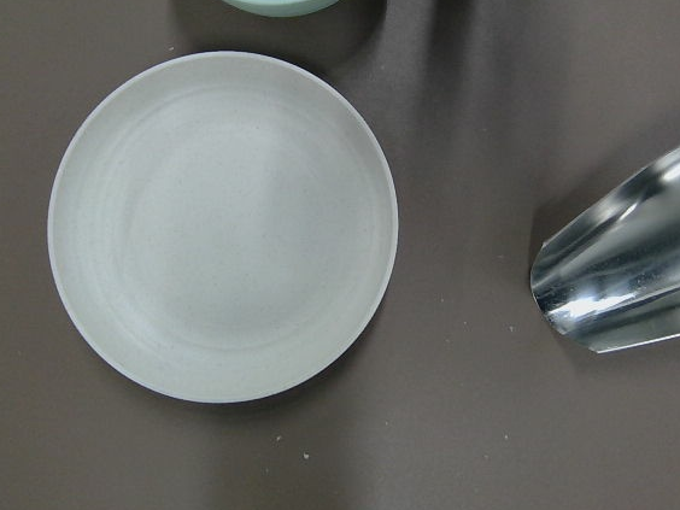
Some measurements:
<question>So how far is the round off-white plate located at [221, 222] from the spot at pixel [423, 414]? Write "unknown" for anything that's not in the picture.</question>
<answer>Around 17 cm, point to point.</answer>
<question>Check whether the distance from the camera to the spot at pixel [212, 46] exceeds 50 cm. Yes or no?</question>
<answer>No</answer>
